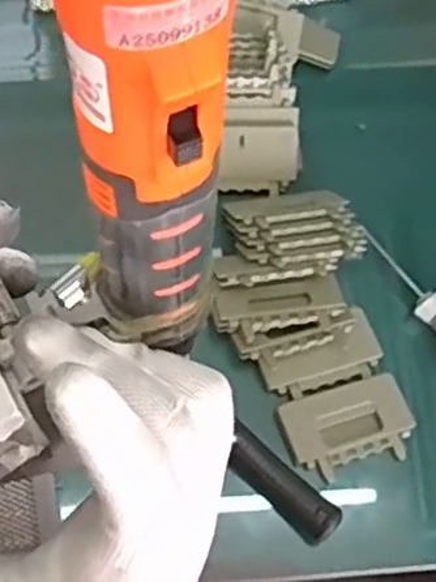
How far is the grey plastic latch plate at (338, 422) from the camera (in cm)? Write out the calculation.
Endpoints: (291, 451), (411, 412)
Physical size ~ 8.5 cm
Size in pixels = sqrt((411 - 291)**2 + (451 - 412)**2) = 126 px
Focal length ~ 800 px
Distance from the camera = focal length * physical size / size in pixels = 800 * 8.5 / 126 = 54.0 cm
